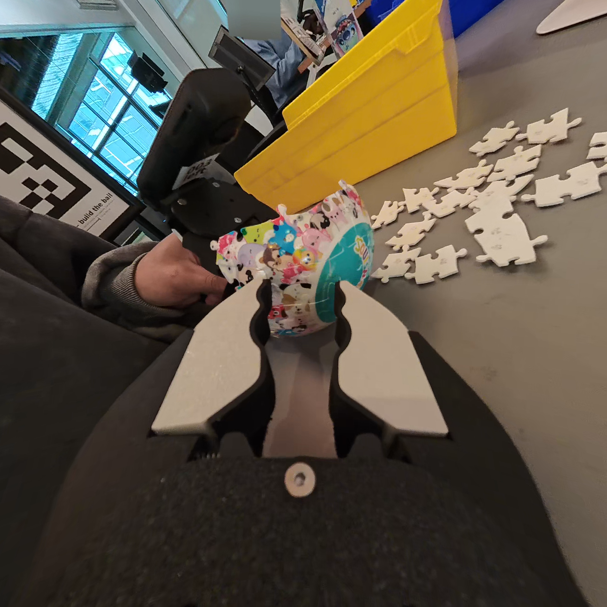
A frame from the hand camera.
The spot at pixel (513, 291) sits 14 centimetres from the camera.
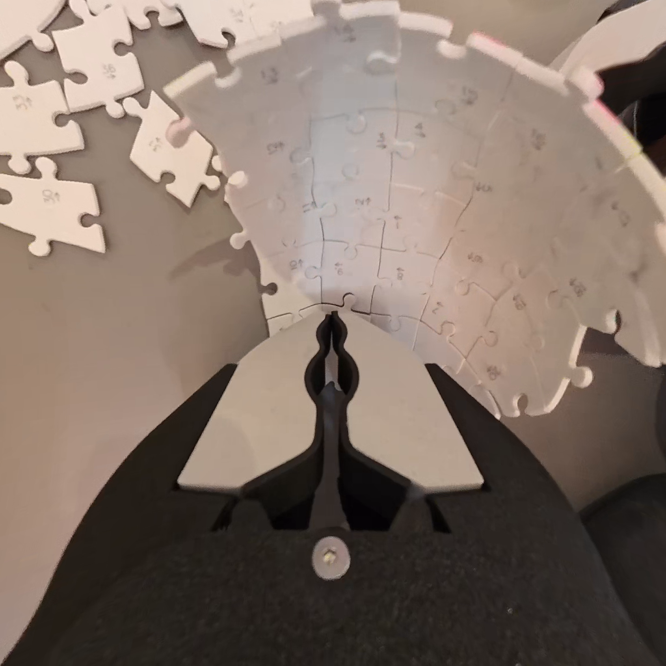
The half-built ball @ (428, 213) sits 10 centimetres from the camera.
